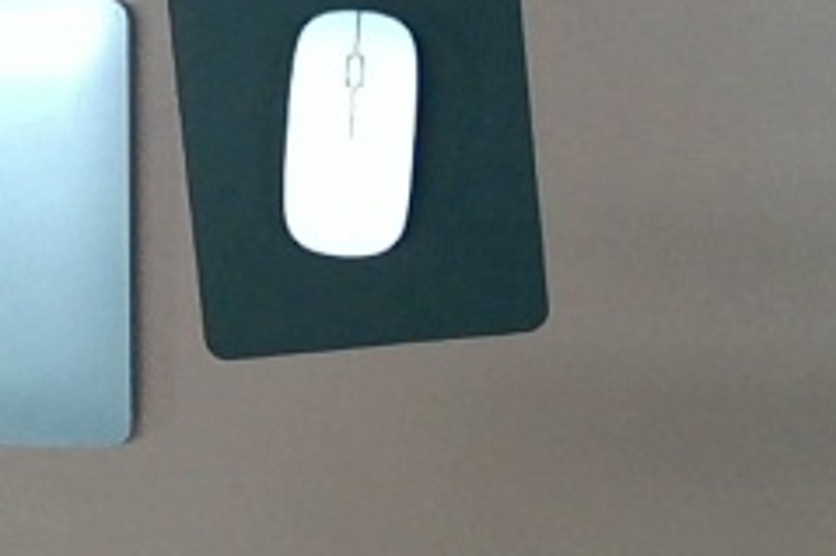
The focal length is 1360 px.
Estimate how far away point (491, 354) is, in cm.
64.6
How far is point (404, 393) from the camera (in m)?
0.647
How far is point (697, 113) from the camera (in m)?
0.637
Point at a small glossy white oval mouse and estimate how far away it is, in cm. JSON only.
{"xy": [348, 127], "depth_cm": 61.3}
